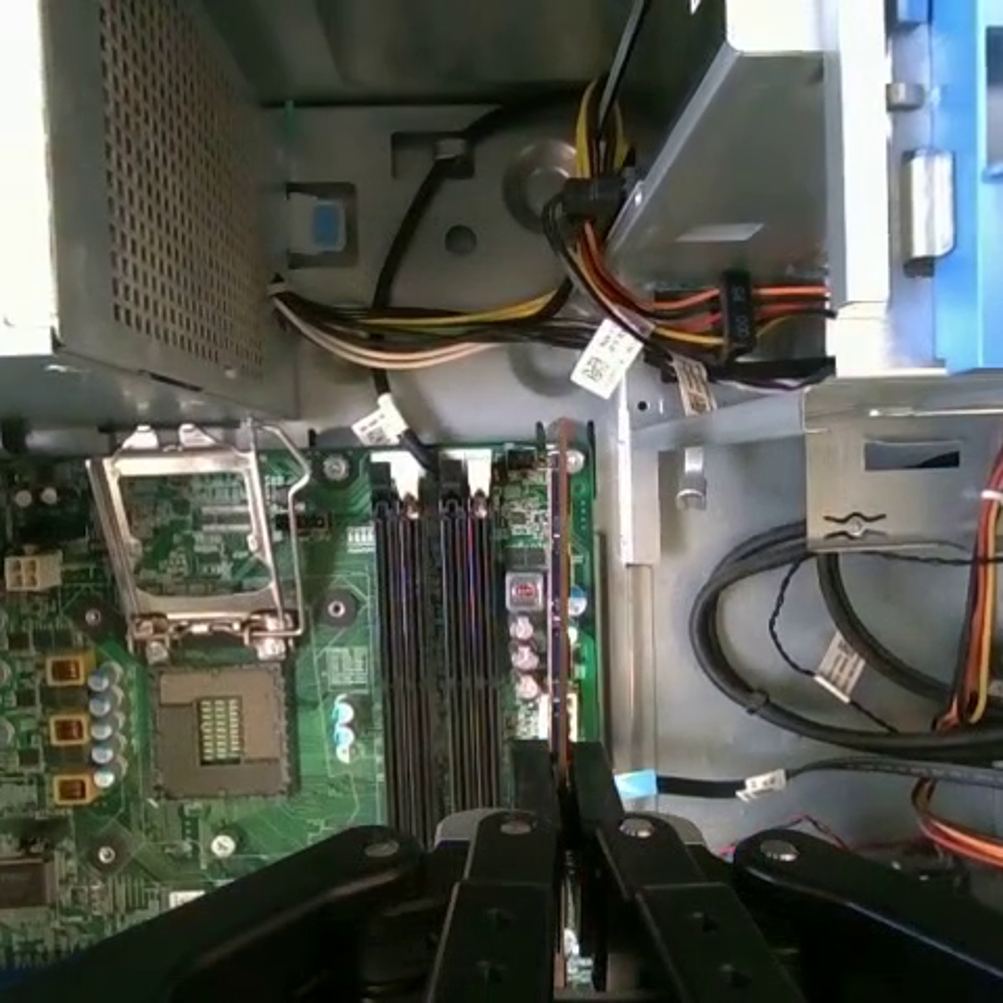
### Estimate the processor socket's real width, not how big it looks in the image. (in millimeters) Roughly is fine. Tell me briefly.
Around 39 mm, I'd say.

